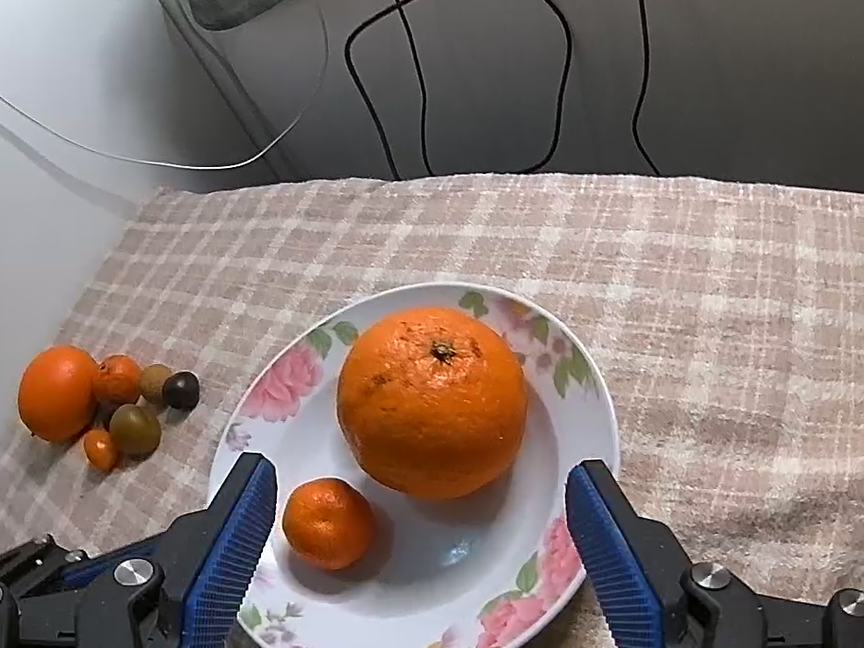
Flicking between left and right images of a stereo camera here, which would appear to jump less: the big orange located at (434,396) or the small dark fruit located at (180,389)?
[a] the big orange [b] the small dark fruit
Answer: b
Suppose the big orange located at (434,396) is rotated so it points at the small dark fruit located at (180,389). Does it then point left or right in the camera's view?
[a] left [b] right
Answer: a
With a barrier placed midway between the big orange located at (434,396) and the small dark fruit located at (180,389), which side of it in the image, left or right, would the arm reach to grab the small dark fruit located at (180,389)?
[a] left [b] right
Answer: a
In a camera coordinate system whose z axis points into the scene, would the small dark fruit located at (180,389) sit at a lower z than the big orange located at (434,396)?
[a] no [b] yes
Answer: a
